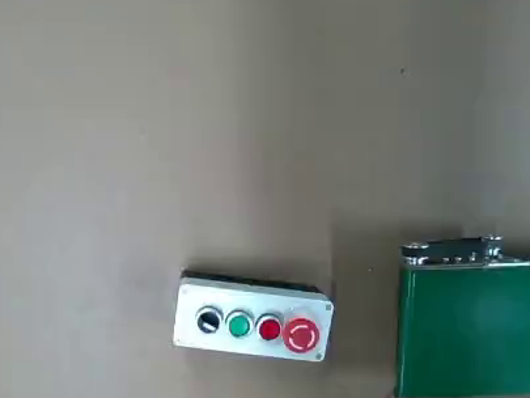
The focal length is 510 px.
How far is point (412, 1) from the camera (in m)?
0.554
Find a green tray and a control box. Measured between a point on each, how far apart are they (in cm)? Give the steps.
Green tray: at (484, 330), depth ≈ 56.6 cm
Control box: at (237, 314), depth ≈ 55.0 cm
Gap across the image ≈ 28.0 cm
Depth gap = 56.6 - 55.0 = 1.6 cm
Distance = √(gap across the image² + depth gap²) = √(28.0² + 1.6²) = 28.0 cm
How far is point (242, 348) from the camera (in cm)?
55.8
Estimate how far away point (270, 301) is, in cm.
55.5
